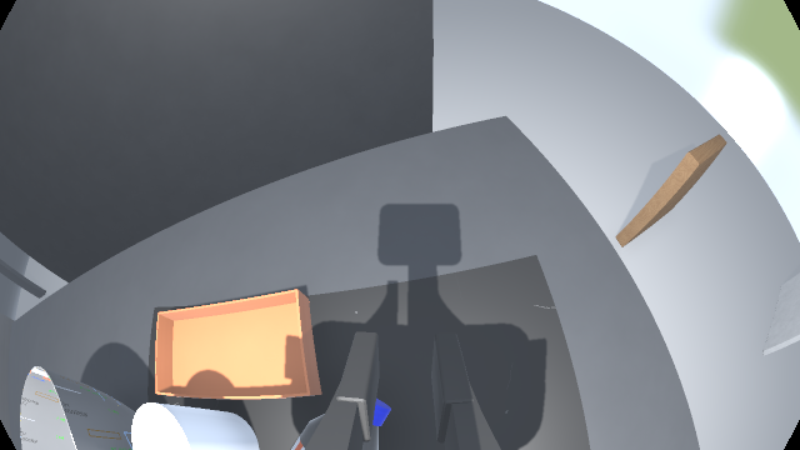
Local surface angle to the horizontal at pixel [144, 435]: 89 deg
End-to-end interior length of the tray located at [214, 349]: 155 millimeters
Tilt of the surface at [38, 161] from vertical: 0 deg
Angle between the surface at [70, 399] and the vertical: 1 deg
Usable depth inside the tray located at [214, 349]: 22 millimeters
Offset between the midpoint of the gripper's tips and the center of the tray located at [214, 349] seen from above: 153 millimeters
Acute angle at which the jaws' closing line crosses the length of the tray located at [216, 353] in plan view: 14 deg
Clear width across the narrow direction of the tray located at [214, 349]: 75 millimeters
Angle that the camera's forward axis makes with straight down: 33 deg
